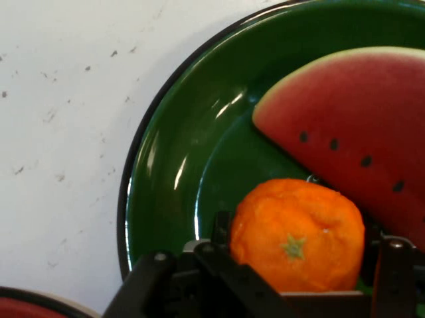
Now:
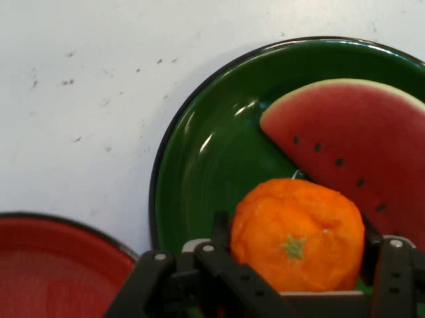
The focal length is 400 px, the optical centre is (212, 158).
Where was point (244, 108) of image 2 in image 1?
[229, 104]
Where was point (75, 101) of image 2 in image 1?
[11, 119]
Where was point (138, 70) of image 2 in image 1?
[87, 68]
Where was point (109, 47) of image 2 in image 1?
[47, 44]
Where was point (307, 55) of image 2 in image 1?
[304, 22]
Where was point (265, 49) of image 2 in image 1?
[248, 21]
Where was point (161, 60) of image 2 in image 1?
[115, 52]
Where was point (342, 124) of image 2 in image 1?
[365, 110]
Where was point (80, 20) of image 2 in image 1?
[7, 14]
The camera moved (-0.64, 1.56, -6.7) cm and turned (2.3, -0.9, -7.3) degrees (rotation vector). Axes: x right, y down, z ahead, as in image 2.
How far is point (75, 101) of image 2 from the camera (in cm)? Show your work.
Match in image 1: (11, 119)
Lens distortion: small
With the camera's turn undone = (11, 119) rotated by (-2.3, 0.9, 7.3) degrees = (25, 111)
Disparity in x = 25 − 75 = -50 px
Pixels from centre = 25 − 212 = -187 px
Depth = (focal length × move right − pixels from centre × move ahead) / disparity = (400 × (-0.64) − (-187) × (-6.7)) / (-50) = (-256 − 1252.9) / (-50) = -1508.9 / (-50) = 30.2 cm
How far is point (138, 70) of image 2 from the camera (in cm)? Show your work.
Match in image 1: (87, 68)
Lens distortion: small
With the camera's turn undone = (87, 68) rotated by (-2.3, 0.9, 7.3) degrees = (106, 71)
Disparity in x = 106 − 138 = -32 px
Pixels from centre = 106 − 212 = -106 px
Depth = (focal length × move right − pixels from centre × move ahead) / disparity = (400 × (-0.64) − (-106) × (-6.7)) / (-32) = (-256 − 710.2) / (-32) = -966.2 / (-32) = 30.2 cm
